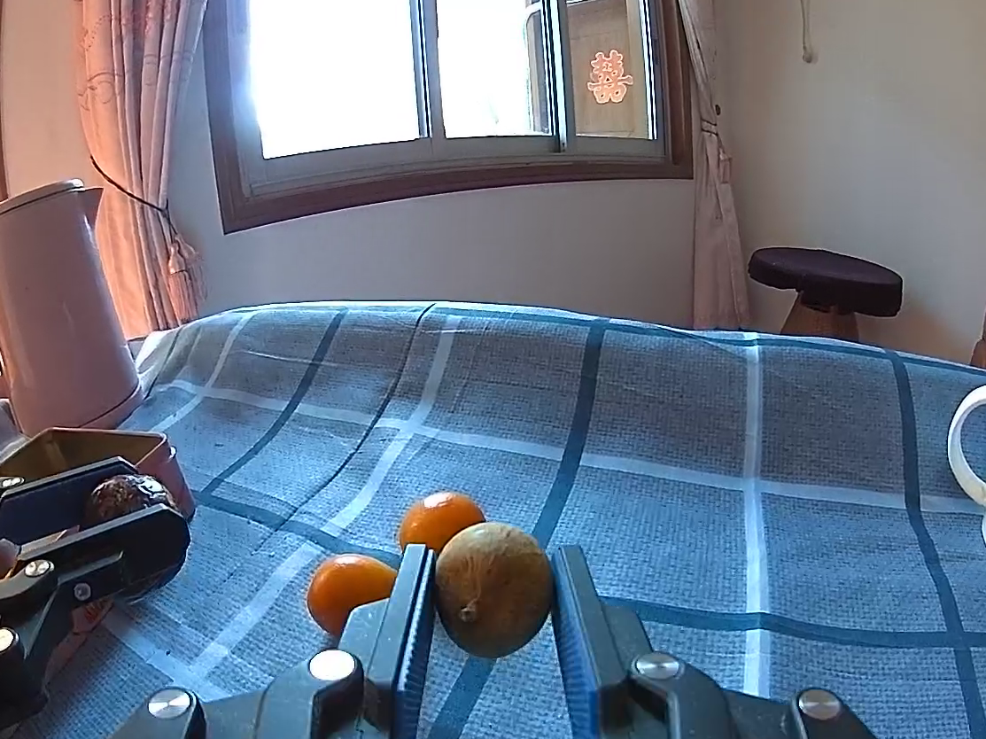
Prompt: Suppose the picture is shown in a mirror. Does the pink kettle then appear on the right?
Response: Yes.

Prompt: For the pink kettle to be kept by the crop, which half of the frame should be trimmed off, right or left?
Response: Right.

Prompt: With y growing downward, would a filter keeping objects whose y is greater than the y of the pink kettle keep the yellow-brown round fruit at [493, 571]?
Response: Yes.

Prompt: Turn the image a quarter turn counterclockwise. Which of the pink kettle or the yellow-brown round fruit at [493, 571] would then be further right?
Response: The yellow-brown round fruit.

